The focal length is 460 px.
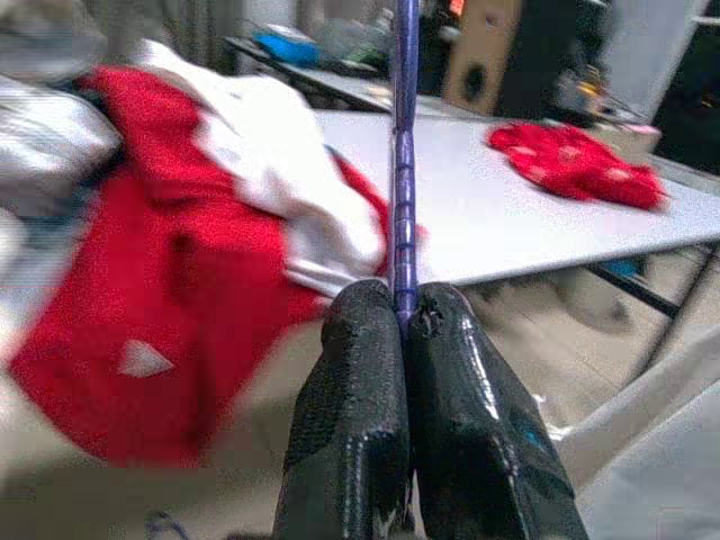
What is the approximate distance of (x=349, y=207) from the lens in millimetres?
346

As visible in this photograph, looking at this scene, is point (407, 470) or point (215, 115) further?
point (215, 115)

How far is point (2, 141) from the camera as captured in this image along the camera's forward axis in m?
0.289

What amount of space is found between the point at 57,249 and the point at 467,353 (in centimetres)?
29.6

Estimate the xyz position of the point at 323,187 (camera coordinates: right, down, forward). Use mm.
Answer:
(-30, -65, 350)

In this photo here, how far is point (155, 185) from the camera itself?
30.5cm

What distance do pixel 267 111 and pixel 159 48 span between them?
10.4 cm

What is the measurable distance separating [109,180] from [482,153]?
2.315 feet

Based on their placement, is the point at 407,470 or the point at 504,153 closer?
the point at 407,470

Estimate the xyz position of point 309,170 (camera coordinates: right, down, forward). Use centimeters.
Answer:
(-4.2, -8.1, 36.3)

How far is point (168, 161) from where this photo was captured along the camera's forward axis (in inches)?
12.59

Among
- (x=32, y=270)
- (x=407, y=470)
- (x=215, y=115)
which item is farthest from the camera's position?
(x=215, y=115)

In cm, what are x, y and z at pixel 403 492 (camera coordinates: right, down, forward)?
(0.5, 2.9, 5.9)

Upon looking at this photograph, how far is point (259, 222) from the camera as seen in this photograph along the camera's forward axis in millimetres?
317

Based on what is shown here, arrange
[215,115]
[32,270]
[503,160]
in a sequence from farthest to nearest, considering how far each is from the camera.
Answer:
[503,160] > [215,115] > [32,270]

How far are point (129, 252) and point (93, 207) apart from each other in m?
0.052

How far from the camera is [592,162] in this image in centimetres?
78.0

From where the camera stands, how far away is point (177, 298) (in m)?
0.277

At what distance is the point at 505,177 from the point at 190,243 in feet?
2.039

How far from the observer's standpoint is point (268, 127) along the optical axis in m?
0.397

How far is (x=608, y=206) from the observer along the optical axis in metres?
0.746

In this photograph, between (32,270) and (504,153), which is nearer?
(32,270)
